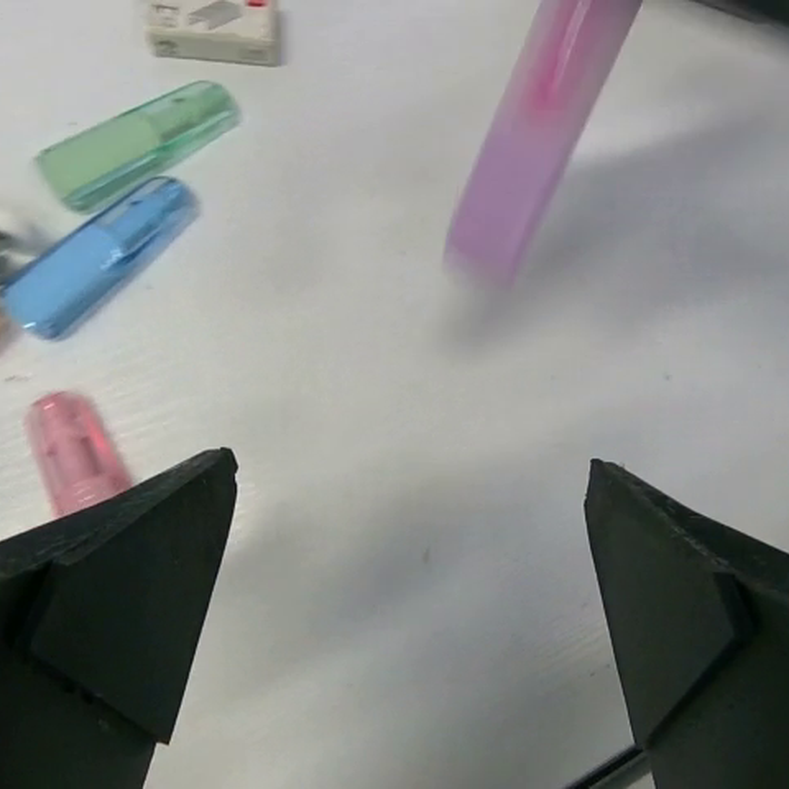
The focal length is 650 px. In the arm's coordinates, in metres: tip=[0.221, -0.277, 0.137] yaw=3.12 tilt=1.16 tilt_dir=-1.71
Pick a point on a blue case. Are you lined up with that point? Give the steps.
Blue case: pixel (61, 288)
Spot straight below the gripper: (342, 515)
Offset right in the picture ≈ -0.113 m
Offset up in the picture ≈ 0.081 m
Picture right, in the arm's axes = (cos(yaw), sin(yaw)) = (cos(3.12), sin(3.12)) = (-1.000, 0.022)
Picture up, in the arm's axes = (-sin(yaw), cos(yaw)) = (-0.022, -1.000)
Move = offset right * picture right + offset up * picture up = -0.113 * (-1.000, 0.022) + 0.081 * (-0.022, -1.000) = (0.111, -0.083) m
Target = tip + move = (0.221, -0.277) + (0.111, -0.083) = (0.332, -0.360) m
Length of the move = sqrt(0.111^2 + (-0.083)^2) = 0.139 m
Lined up (within 0.02 m)? 0.139 >= 0.02, so no
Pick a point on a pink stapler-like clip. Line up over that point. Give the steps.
Pink stapler-like clip: pixel (83, 472)
Spot straight below the gripper: (342, 515)
Offset right in the picture ≈ -0.097 m
Offset up in the picture ≈ 0.011 m
Picture right, in the arm's axes = (cos(yaw), sin(yaw)) = (cos(3.12), sin(3.12)) = (-1.000, 0.022)
Picture up, in the arm's axes = (-sin(yaw), cos(yaw)) = (-0.022, -1.000)
Move = offset right * picture right + offset up * picture up = -0.097 * (-1.000, 0.022) + 0.011 * (-0.022, -1.000) = (0.097, -0.013) m
Target = tip + move = (0.221, -0.277) + (0.097, -0.013) = (0.318, -0.290) m
Length of the move = sqrt(0.097^2 + (-0.013)^2) = 0.098 m
Lined up already (within 0.02 m)? 0.098 >= 0.02, so no
